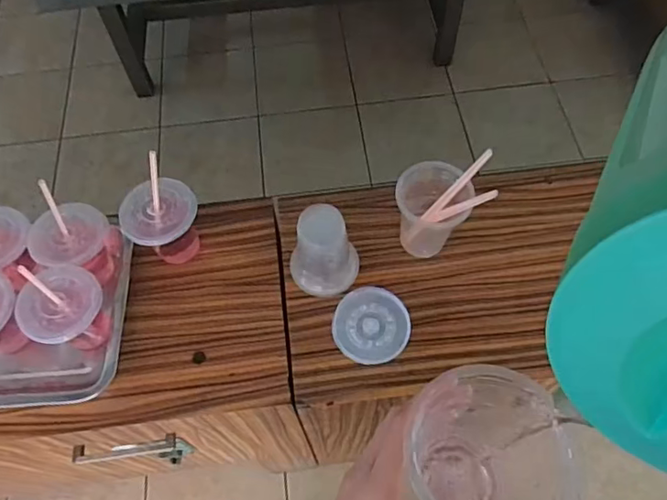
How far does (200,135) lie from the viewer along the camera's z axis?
159.2 cm

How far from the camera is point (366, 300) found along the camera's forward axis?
26.96 inches

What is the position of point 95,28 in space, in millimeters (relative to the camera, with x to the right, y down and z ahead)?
(-782, -728, 1772)

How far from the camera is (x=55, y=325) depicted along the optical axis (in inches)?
23.79

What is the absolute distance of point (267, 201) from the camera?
31.07 inches

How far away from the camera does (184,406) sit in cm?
64.3

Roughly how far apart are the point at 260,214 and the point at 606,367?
632 mm

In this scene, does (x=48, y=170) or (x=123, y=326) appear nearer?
(x=123, y=326)

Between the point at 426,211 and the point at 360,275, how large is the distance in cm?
12.1

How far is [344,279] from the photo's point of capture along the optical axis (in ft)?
2.307

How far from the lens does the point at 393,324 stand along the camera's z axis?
2.203 ft

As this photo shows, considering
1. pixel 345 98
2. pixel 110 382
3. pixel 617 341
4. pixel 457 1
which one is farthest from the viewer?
pixel 345 98

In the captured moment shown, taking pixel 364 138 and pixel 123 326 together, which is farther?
pixel 364 138

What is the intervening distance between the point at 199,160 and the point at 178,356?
0.982 metres

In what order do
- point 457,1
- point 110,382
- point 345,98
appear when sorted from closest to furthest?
point 110,382 < point 457,1 < point 345,98

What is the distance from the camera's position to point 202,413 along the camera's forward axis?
644 millimetres

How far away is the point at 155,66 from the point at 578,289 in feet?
5.875

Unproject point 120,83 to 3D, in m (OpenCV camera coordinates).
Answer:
(-0.672, -0.525, 1.700)

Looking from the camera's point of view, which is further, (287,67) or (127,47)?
(287,67)

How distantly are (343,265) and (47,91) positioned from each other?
146.1 cm

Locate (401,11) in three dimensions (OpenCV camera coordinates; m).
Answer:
(0.218, -0.761, 1.736)

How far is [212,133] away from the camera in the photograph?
5.235ft

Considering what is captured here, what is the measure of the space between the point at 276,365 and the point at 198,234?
8.35 inches
